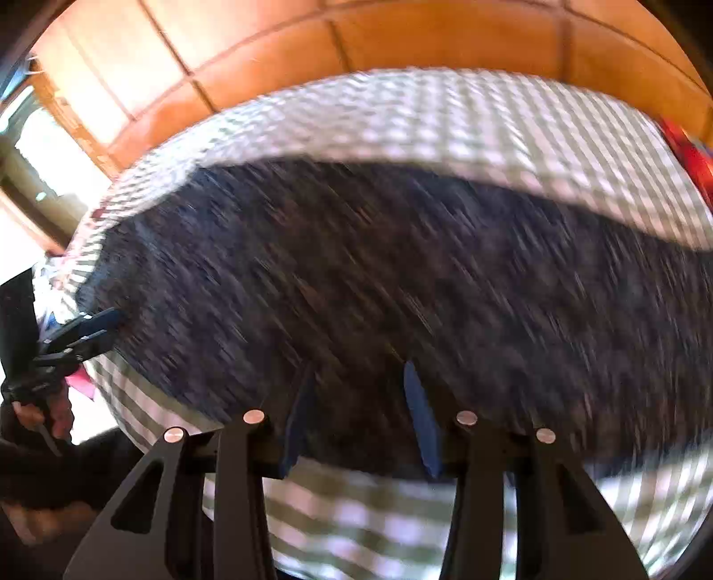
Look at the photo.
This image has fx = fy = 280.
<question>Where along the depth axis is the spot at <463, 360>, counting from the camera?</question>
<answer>around 13.3 cm</answer>
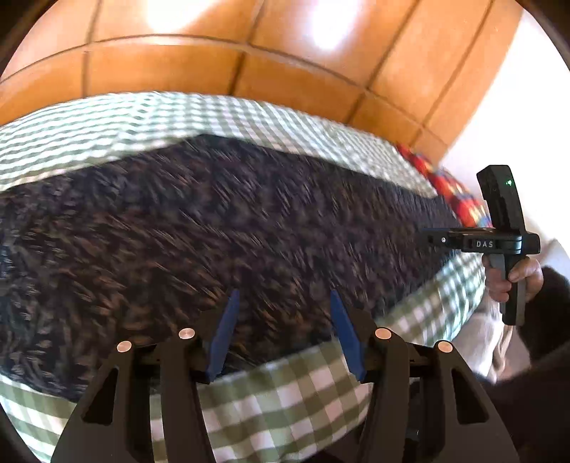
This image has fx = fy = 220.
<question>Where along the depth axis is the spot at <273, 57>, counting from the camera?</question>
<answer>around 38.7 cm</answer>
